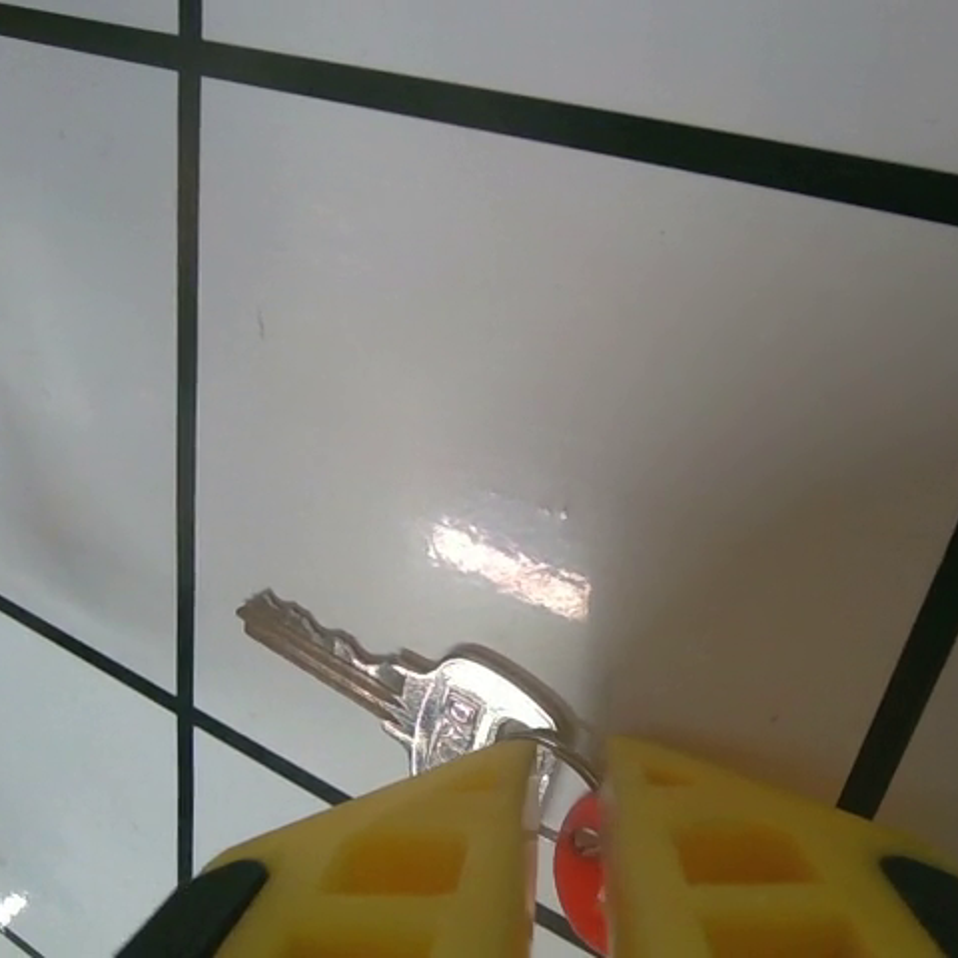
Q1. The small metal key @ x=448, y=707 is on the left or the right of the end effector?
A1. left

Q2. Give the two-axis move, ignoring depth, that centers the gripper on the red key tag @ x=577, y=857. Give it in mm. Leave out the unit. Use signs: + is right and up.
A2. 1, -17

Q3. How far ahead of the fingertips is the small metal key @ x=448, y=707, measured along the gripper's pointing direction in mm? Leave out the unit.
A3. 15

